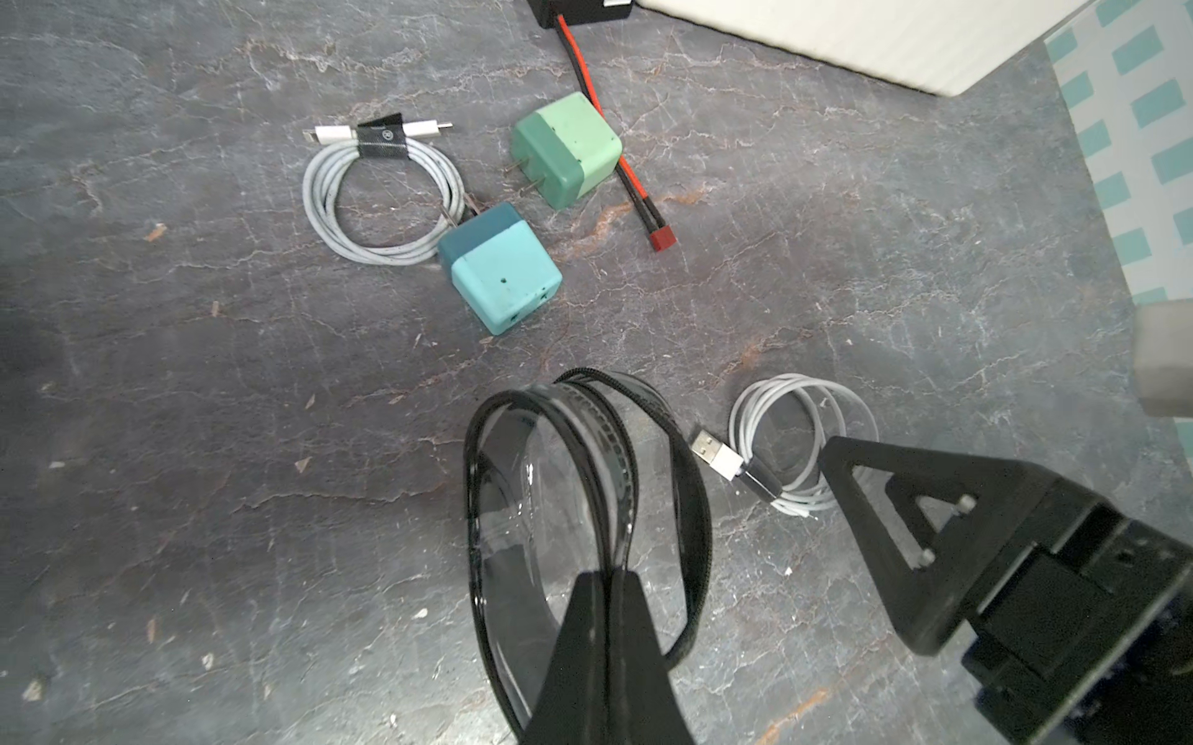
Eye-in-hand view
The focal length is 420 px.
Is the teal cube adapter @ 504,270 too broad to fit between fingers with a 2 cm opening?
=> yes
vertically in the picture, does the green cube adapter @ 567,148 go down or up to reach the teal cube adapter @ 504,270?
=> down
